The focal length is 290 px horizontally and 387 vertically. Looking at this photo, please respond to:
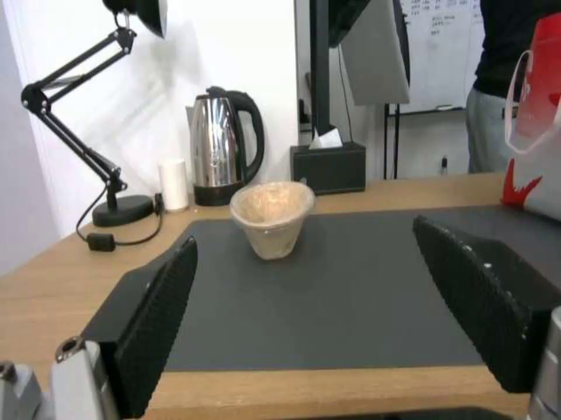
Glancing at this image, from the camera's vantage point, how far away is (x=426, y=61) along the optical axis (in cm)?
255.4

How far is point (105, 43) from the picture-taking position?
63.3cm

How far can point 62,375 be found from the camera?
66mm

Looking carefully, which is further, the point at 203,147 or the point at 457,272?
the point at 203,147

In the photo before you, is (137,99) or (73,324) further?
(137,99)

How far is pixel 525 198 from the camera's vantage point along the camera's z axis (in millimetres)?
575

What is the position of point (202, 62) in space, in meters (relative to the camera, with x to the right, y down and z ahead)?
(-0.226, -0.330, 0.827)

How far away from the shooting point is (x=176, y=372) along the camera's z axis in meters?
0.272

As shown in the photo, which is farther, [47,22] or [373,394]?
[47,22]

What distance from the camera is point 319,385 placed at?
9.76 inches

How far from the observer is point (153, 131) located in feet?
2.884

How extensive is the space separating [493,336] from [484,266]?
0.016 meters

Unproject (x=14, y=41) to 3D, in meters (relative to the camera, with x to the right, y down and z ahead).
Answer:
(-0.767, -0.373, 0.817)

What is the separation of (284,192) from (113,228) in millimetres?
415

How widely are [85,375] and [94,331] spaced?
0.52 inches

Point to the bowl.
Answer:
(272, 216)

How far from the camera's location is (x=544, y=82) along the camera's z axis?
472 mm

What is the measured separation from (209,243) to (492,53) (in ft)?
3.866
